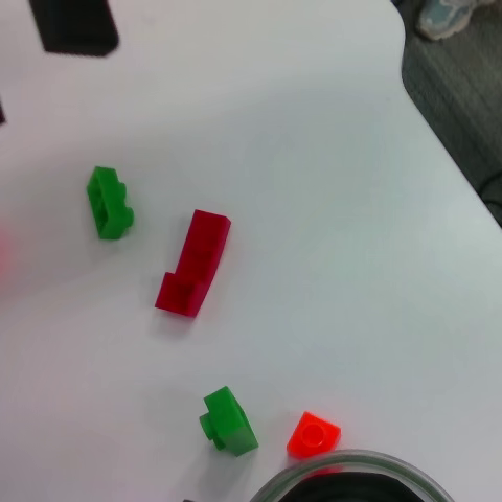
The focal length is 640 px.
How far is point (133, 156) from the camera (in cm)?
31.2
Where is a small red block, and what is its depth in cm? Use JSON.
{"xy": [315, 436], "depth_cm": 23.2}
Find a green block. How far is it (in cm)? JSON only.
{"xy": [226, 426], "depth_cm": 21.3}
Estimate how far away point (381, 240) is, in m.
0.284
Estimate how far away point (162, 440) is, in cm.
24.3
